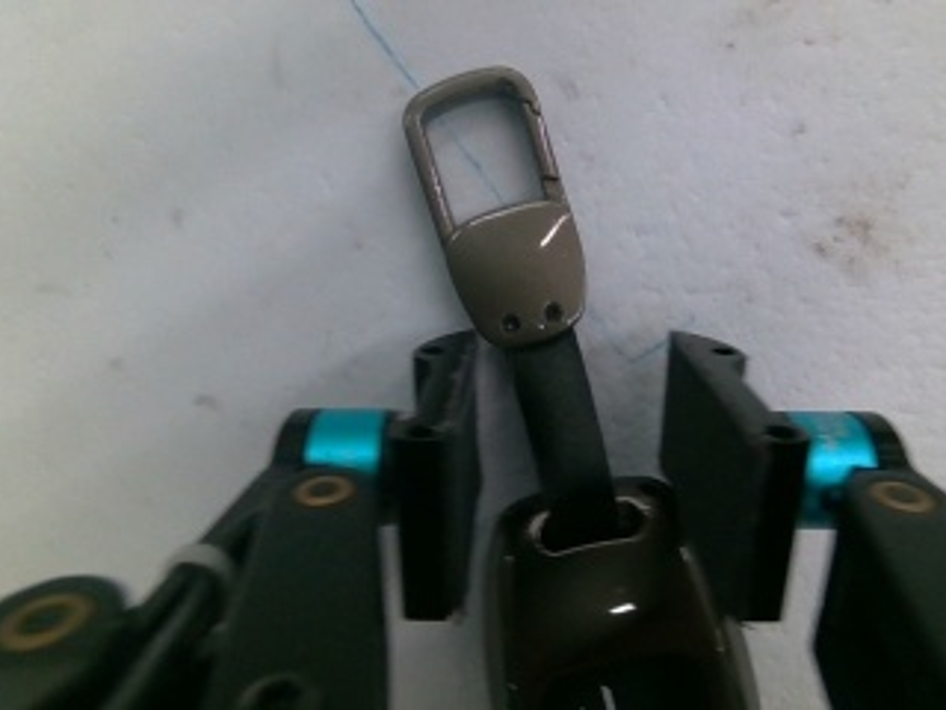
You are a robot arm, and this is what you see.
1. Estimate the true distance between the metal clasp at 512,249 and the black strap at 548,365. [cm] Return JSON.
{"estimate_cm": 1.8}
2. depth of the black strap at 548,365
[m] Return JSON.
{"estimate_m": 0.099}
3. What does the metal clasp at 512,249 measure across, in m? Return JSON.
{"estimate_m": 0.020}
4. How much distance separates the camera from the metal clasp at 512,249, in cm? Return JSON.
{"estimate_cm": 9.7}
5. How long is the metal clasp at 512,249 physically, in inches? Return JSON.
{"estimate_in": 1.7}
